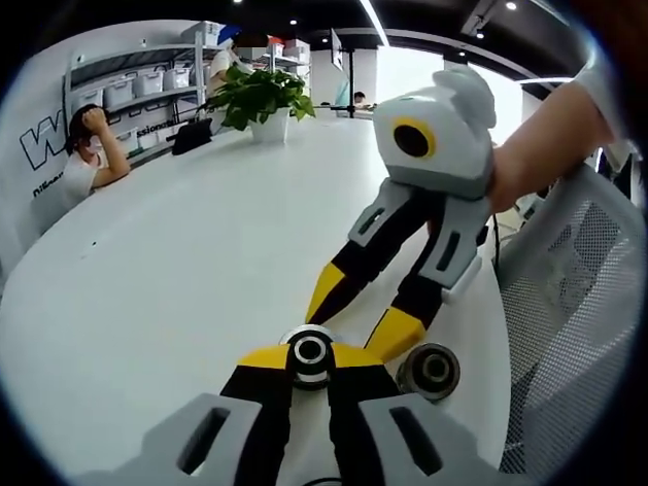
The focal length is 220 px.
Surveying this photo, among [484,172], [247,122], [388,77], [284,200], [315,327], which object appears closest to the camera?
[484,172]

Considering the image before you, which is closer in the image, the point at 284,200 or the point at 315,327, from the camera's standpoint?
the point at 315,327

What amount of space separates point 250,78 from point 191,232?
614 millimetres

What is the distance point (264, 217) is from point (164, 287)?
0.155 meters

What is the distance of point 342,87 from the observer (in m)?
1.610

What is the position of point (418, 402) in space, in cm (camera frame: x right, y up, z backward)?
(3.1, -5.1, -5.2)

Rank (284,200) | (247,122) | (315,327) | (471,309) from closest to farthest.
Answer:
(315,327) < (471,309) < (284,200) < (247,122)

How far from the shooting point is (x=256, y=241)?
239 mm

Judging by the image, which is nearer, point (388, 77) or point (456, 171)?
point (456, 171)

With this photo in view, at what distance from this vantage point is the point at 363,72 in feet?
12.923

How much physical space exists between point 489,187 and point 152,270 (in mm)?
332

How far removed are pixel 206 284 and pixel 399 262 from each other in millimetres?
192

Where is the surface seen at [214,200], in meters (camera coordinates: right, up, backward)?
(-0.183, 0.073, -0.330)

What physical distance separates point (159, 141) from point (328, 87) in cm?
408.9

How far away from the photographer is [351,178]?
398 mm

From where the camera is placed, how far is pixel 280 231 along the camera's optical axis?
0.256 metres

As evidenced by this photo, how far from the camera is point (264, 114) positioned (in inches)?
23.75

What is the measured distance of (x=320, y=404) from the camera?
108 mm

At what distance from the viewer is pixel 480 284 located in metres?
0.187

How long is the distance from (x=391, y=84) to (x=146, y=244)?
546.8 cm

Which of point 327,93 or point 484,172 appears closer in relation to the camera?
point 484,172

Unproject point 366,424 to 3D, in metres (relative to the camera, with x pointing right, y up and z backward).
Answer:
(0.012, -0.051, -0.045)

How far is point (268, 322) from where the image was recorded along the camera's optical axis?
0.156m
